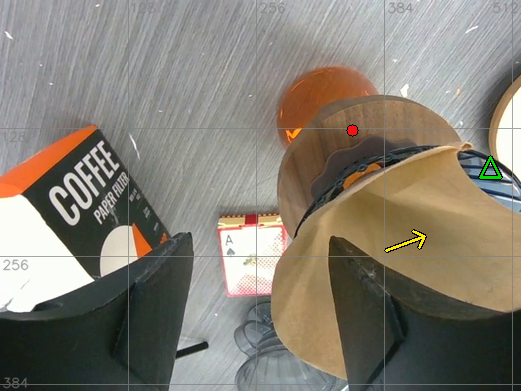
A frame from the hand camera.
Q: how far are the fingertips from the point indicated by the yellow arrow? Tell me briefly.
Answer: The gap is 3.0 inches.
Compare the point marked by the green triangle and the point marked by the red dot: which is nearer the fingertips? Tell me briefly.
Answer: Should be the point marked by the red dot.
